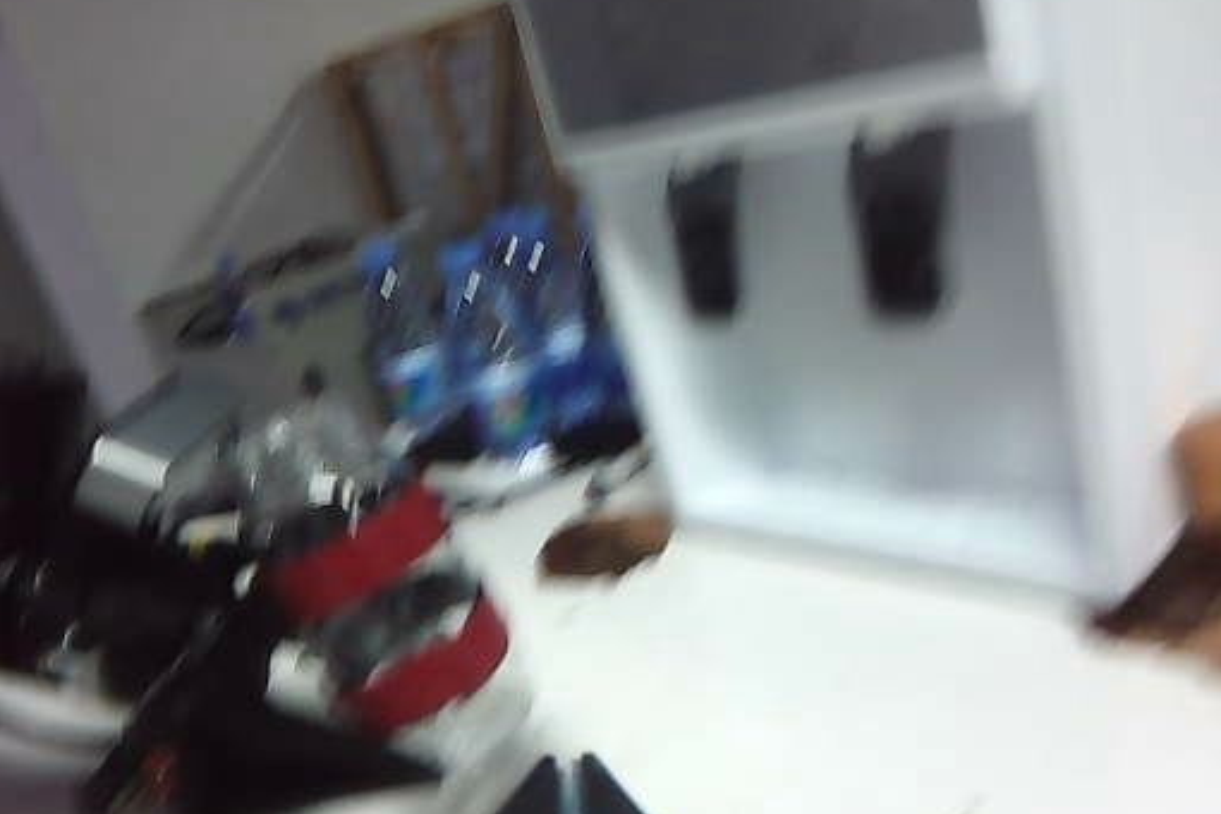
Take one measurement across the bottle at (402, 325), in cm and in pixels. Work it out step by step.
True span ≈ 15.3 cm
Opposite edges: (392, 238), (414, 424)
Span in the image = sqrt((414 - 392)^2 + (424 - 238)^2) = 187 px
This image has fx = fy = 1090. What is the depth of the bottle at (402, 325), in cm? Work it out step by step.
Depth = focal length * true span / span in the image = 1090 * 15.3 / 187 = 89.2 cm
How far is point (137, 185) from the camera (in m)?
2.17
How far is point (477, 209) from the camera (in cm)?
229.2
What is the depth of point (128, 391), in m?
2.34
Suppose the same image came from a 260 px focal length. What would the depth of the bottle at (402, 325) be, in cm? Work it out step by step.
Depth = focal length * true span / span in the image = 260 * 15.3 / 187 = 21.3 cm
